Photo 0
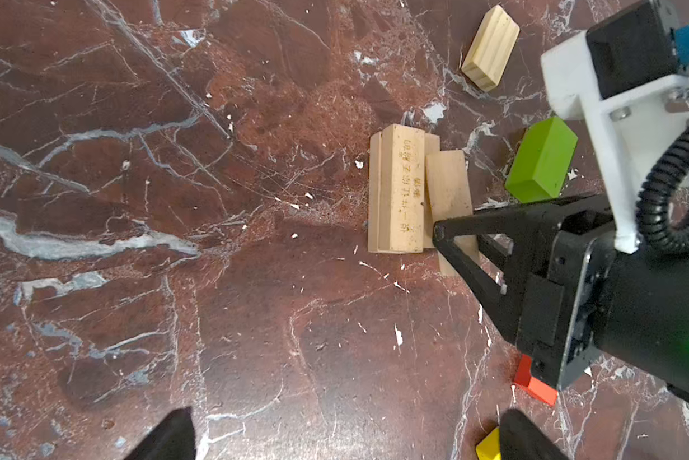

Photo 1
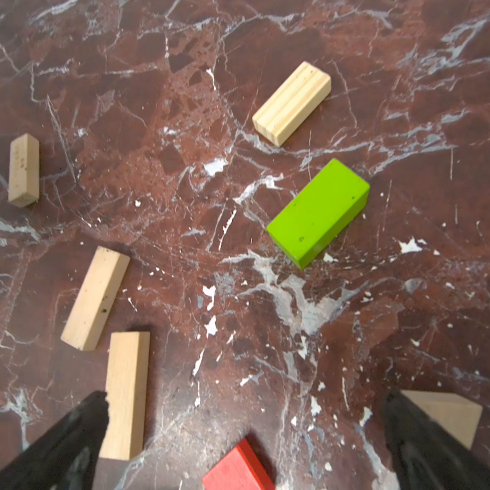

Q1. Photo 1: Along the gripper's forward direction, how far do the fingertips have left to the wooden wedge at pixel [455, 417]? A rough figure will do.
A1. 2 cm.

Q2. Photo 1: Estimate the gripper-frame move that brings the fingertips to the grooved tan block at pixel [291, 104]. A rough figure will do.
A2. Right by 4 cm, up by 8 cm, forward by 18 cm.

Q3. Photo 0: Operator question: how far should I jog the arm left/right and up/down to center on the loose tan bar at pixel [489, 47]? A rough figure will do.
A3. Right by 12 cm, up by 7 cm.

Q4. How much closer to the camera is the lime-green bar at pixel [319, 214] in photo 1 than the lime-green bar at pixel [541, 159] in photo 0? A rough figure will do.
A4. 12 cm.

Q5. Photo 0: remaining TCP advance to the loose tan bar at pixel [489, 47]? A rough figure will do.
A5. 26 cm.

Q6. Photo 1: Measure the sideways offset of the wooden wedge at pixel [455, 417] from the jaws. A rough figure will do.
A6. Right by 10 cm.

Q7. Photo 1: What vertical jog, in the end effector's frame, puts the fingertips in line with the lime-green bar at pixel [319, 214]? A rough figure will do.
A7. Up by 3 cm.

